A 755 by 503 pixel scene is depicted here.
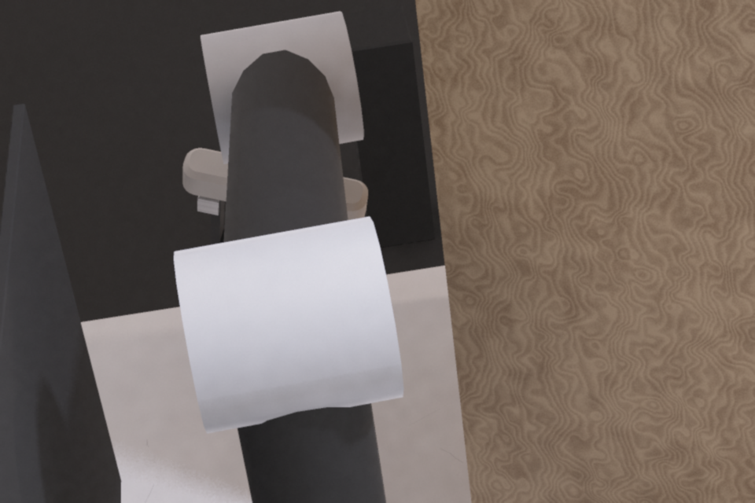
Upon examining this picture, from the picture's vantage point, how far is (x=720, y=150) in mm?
1152

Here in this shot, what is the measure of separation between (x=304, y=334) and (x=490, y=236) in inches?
11.61

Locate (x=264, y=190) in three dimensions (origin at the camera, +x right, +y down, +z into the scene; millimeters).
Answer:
(-70, -38, 1150)

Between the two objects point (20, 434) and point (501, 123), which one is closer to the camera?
point (20, 434)

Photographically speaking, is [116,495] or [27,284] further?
[116,495]

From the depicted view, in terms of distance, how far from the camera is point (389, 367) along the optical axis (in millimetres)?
1018

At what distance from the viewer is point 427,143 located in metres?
3.771

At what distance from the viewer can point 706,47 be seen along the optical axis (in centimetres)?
111.4

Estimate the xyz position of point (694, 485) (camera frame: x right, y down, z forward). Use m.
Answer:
(0.225, 0.166, 1.324)

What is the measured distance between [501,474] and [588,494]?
0.069 meters

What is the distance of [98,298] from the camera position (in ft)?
11.346

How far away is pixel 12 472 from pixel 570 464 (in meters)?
0.501

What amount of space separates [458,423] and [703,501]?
346 millimetres

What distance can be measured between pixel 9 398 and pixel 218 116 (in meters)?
0.457

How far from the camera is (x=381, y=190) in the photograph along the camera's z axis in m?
3.413

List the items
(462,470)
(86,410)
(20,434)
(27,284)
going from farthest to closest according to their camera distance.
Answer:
1. (462,470)
2. (86,410)
3. (27,284)
4. (20,434)

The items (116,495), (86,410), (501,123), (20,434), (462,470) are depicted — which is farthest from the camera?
(462,470)

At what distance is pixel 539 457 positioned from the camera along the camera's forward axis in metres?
1.373

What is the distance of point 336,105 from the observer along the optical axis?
1438 millimetres

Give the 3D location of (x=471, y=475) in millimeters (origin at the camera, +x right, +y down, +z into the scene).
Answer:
(71, 171, 1416)

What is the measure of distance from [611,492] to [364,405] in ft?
1.162

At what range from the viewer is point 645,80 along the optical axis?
1.146 meters

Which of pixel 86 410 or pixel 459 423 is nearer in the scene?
pixel 86 410
